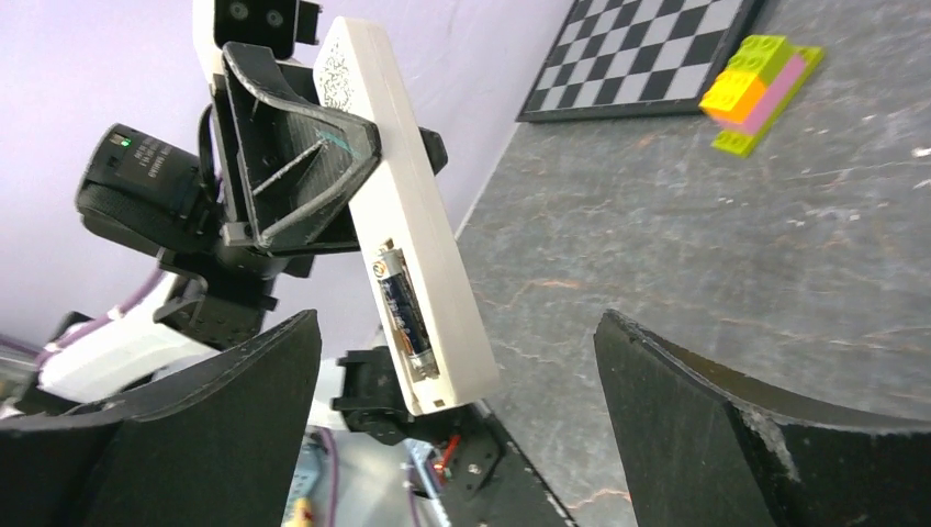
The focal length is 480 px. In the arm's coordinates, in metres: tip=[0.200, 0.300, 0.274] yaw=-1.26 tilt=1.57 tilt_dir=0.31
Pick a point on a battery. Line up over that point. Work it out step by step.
Battery: at (389, 268)
Going straight down, the gripper lands at: (465, 321)
Gap right in the picture ≈ -0.017 m
Gap up in the picture ≈ 0.022 m
Picture right, in the arm's axes = (cos(yaw), sin(yaw)) = (cos(-1.26), sin(-1.26)) = (0.306, -0.952)
Picture up, in the arm's axes = (-sin(yaw), cos(yaw)) = (0.952, 0.306)
Move = gap right · picture right + gap up · picture up = -0.017 · (0.306, -0.952) + 0.022 · (0.952, 0.306) = (0.016, 0.023) m
Goal = tip + move = (0.200, 0.300) + (0.016, 0.023) = (0.216, 0.323) m
Distance to move = √(0.016² + 0.023²) = 0.028 m
Lined up before moving (within 0.02 m)? 0.028 ≥ 0.02, so no
